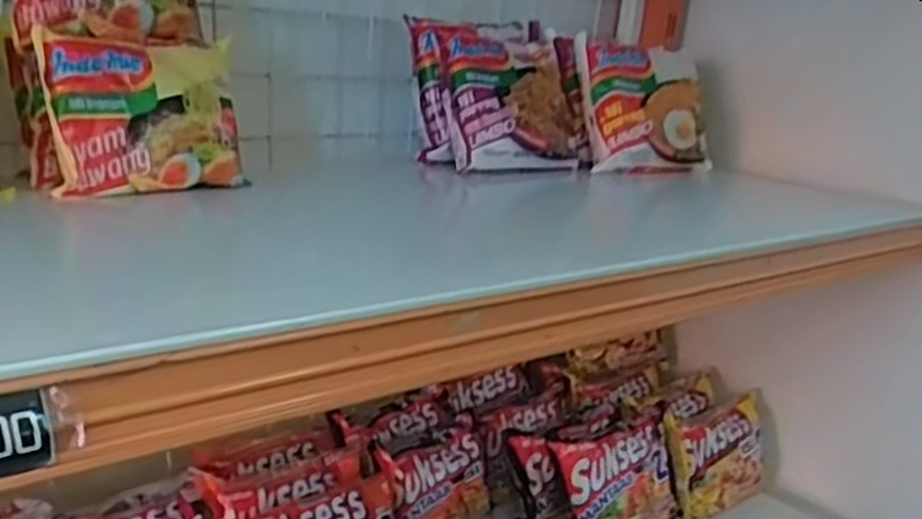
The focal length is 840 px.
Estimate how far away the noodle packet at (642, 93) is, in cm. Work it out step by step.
Opposite edges: (634, 44), (634, 171)
Real size: about 13.1 cm
Size in the image = 171 - 44 = 127 px
Distance = focal length * real size / size in the image = 840 * 13.1 / 127 = 86.6 cm
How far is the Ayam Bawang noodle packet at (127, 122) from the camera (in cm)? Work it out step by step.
Opposite edges: (47, 112), (235, 112)
Real size: about 12.4 cm
Size in the image = 235 - 47 = 188 px
Distance = focal length * real size / size in the image = 840 * 12.4 / 188 = 55.4 cm
